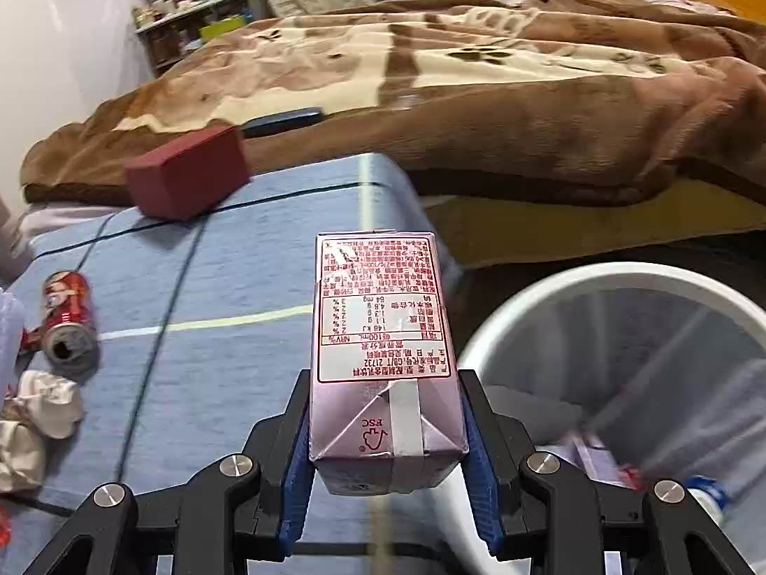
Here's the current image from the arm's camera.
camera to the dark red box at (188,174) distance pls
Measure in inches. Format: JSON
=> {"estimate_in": 14.8}
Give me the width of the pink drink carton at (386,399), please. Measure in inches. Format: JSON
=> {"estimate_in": 1.4}
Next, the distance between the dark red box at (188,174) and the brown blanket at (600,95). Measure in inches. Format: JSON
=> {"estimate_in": 23.1}
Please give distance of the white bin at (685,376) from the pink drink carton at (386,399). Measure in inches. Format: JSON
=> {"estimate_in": 11.2}
